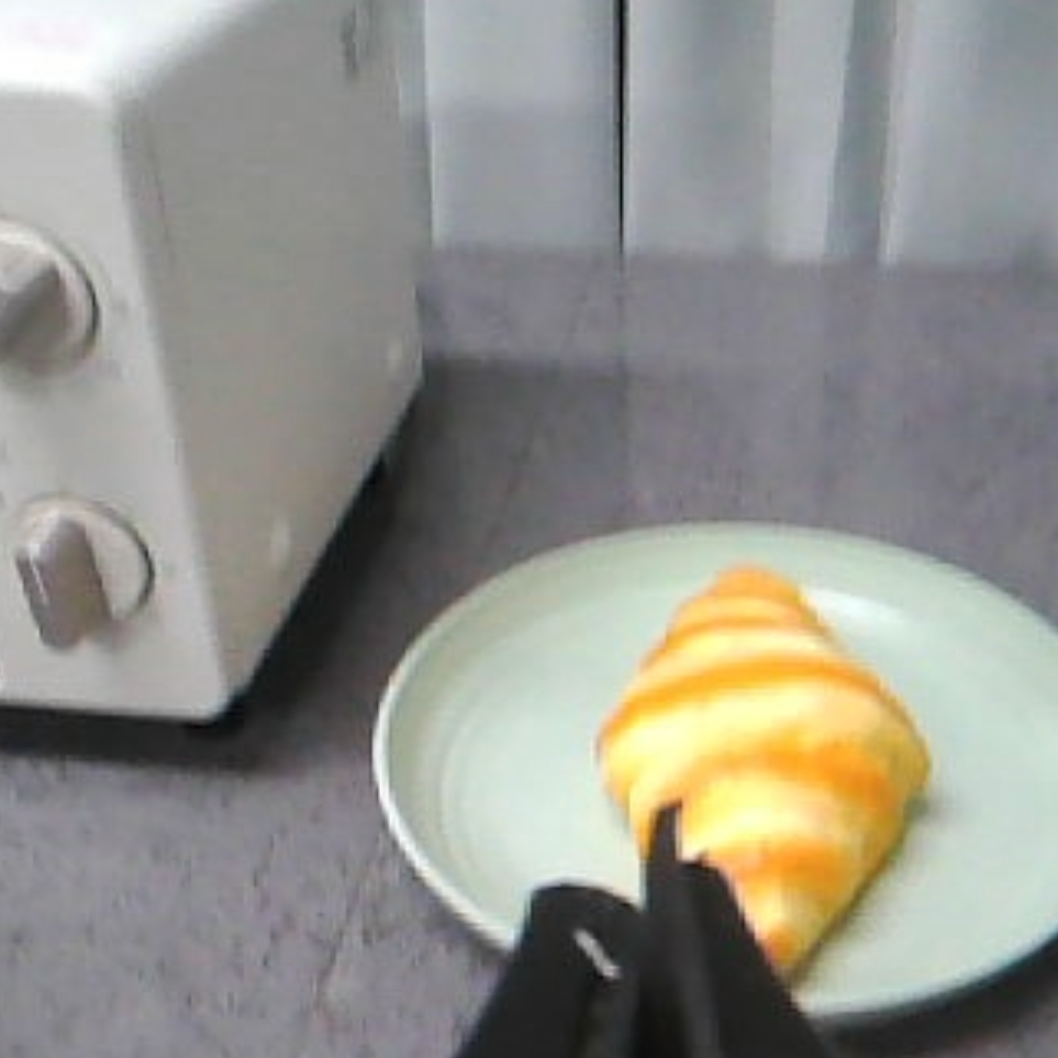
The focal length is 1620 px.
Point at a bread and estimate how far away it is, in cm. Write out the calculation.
Position in the image: (749, 726)
Opposite edges: (649, 657), (882, 861)
Size in the image = sqrt((882 - 649)**2 + (861 - 657)**2) = 310 px
Actual size ~ 7.9 cm
Distance from the camera = focal length * actual size / size in the image = 1620 * 7.9 / 310 = 41.3 cm
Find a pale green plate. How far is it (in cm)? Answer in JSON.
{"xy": [492, 710], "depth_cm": 46.5}
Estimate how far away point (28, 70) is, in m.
0.341
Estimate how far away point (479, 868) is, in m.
0.409
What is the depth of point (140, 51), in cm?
35.7
